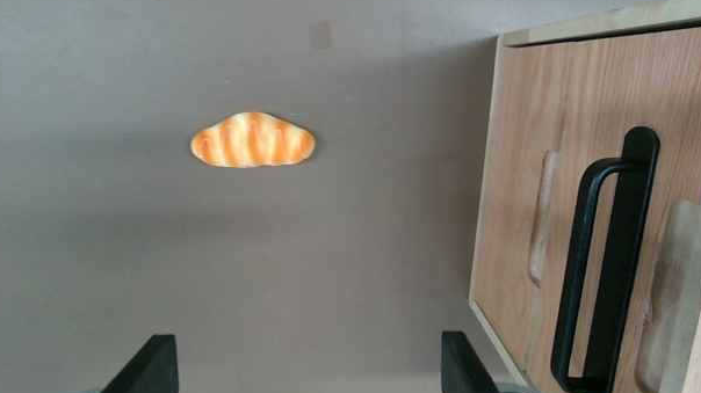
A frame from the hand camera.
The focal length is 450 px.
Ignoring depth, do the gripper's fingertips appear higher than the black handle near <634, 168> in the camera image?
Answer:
no
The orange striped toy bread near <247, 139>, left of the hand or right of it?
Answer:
left
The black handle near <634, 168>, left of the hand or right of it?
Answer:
right
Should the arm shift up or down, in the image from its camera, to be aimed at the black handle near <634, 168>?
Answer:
up
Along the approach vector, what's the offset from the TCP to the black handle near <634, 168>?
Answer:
about 11.8 cm
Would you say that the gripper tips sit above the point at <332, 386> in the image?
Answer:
yes
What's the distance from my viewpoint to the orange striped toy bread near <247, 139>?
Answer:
about 49.3 cm
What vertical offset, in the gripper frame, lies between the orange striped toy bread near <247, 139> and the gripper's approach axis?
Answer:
up 3.5 cm
